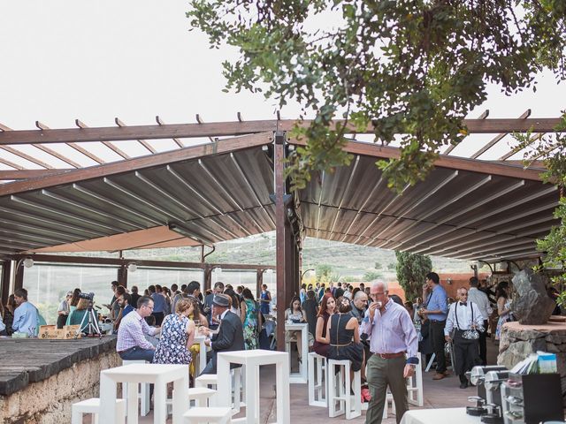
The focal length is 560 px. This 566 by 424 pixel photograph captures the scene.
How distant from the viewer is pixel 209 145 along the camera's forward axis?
801 cm

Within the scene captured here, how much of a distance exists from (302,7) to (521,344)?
5218 millimetres

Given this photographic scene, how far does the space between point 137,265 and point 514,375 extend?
51.4ft

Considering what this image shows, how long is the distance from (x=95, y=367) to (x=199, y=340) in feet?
4.72

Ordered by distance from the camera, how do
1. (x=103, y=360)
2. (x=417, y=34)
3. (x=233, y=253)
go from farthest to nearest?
(x=233, y=253), (x=103, y=360), (x=417, y=34)

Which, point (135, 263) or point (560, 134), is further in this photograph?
point (135, 263)

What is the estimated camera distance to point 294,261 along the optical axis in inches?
606

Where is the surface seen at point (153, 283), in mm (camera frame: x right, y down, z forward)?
(-4155, 2311, 17875)

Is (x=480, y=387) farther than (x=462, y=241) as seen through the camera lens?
No

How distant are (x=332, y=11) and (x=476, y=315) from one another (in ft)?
22.2

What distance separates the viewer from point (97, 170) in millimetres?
8023

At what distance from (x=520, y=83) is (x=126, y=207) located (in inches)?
352

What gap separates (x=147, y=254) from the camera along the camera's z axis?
4434 centimetres

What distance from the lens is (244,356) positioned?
187 inches

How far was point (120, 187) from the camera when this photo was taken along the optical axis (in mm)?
9172

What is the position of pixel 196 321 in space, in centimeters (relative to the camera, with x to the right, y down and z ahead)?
(-115, 145, 741)

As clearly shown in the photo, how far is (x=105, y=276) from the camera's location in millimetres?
16391

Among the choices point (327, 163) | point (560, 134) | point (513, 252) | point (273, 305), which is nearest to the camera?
point (327, 163)

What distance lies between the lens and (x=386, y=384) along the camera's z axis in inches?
187

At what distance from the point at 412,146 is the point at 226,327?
3.91 metres

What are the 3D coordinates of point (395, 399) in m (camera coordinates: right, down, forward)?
(0.96, 1.59, 4.73)

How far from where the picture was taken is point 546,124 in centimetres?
855

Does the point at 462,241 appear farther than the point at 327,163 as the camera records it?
Yes
